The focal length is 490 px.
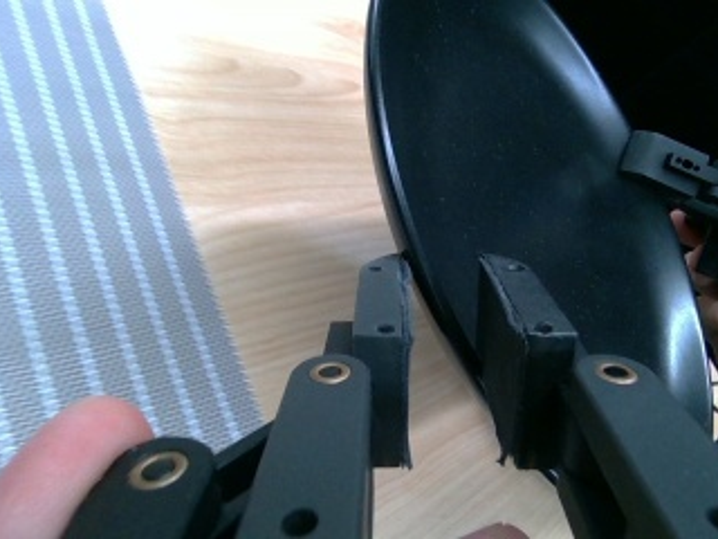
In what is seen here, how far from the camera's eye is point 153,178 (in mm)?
218

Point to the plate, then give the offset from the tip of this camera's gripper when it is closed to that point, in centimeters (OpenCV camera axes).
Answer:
(519, 169), offset (4.9, -5.0, 8.8)

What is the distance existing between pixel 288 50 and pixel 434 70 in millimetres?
167

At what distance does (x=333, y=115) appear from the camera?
1.016ft

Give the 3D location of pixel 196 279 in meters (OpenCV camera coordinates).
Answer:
(-0.066, 0.004, 0.207)

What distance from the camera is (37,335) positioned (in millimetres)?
167

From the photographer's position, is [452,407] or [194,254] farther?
[452,407]

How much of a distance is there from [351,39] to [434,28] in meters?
0.20

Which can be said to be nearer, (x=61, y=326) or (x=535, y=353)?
(x=535, y=353)

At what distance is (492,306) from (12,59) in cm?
22.2

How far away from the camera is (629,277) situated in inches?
8.61

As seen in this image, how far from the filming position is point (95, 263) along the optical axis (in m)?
0.19

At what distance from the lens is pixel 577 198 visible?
220 mm

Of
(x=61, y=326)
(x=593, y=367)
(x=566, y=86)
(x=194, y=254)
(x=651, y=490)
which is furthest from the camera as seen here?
(x=566, y=86)

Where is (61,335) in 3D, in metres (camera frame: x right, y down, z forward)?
(-0.099, 0.022, 0.171)

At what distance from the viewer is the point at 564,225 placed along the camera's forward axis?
20.8cm

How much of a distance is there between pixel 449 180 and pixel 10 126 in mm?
167

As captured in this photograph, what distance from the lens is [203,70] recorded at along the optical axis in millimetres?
265
